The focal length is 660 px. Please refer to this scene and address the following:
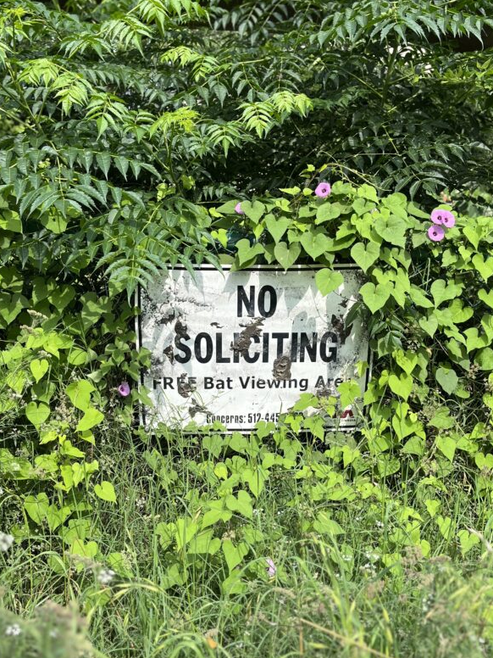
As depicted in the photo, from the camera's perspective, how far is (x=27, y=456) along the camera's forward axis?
7.57ft

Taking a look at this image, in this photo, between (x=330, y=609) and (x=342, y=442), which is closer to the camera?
(x=330, y=609)

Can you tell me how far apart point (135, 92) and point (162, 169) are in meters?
0.67

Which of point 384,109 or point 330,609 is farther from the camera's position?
point 384,109

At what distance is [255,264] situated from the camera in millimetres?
2462

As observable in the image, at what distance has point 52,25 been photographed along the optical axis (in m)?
2.72

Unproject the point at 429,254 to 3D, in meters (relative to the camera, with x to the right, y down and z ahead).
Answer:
(0.69, -0.28, 2.50)

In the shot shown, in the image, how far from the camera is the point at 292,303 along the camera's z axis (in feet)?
8.19

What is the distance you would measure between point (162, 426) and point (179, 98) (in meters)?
1.29

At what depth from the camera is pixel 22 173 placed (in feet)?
7.23

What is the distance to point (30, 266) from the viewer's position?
94.4 inches

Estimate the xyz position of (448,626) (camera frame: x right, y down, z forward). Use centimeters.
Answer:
(48, 71, 154)

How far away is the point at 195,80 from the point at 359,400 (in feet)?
4.66

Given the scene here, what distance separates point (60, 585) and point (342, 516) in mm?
994

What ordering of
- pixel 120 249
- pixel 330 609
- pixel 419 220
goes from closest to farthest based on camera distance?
pixel 330 609, pixel 120 249, pixel 419 220

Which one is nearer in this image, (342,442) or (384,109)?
(342,442)

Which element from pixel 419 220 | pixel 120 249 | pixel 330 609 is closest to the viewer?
pixel 330 609

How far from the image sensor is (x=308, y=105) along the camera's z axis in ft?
7.95

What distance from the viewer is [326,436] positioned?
2.46m

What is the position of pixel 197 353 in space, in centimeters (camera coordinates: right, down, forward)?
(-18, 9, 249)

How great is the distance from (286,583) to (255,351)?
0.87 meters

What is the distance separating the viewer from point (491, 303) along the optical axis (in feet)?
7.88

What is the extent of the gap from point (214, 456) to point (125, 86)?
1.68m
